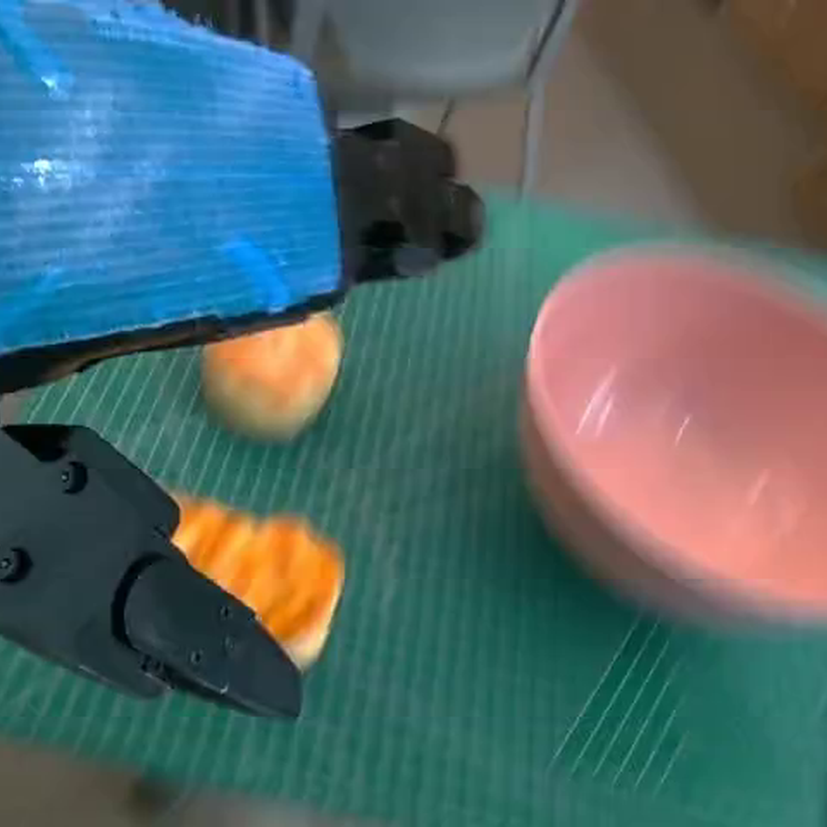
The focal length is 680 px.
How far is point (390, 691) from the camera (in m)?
0.30
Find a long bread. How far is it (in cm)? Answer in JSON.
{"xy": [261, 578], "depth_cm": 27.5}
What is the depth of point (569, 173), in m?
1.69
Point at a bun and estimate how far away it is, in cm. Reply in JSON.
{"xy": [271, 378], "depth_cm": 33.8}
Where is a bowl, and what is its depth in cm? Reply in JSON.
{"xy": [715, 455], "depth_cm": 36.7}
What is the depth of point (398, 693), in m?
0.30
